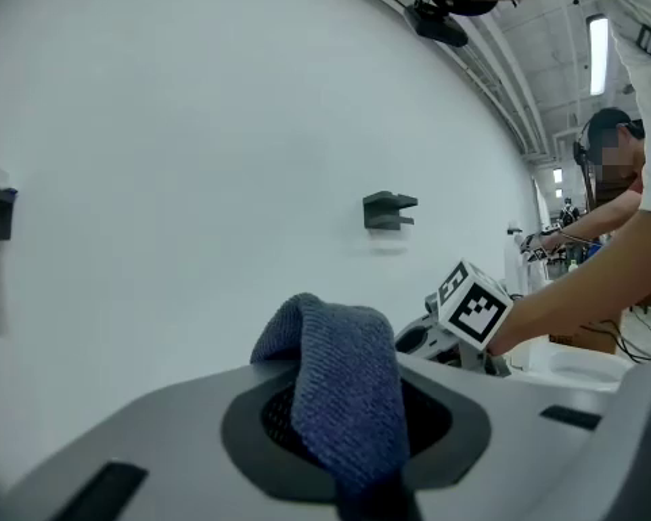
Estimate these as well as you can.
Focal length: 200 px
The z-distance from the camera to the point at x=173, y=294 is 0.383 metres.
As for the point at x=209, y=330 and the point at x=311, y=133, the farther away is the point at x=311, y=133.
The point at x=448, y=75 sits 1.074 metres from the camera.
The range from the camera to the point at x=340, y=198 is 0.586 metres.
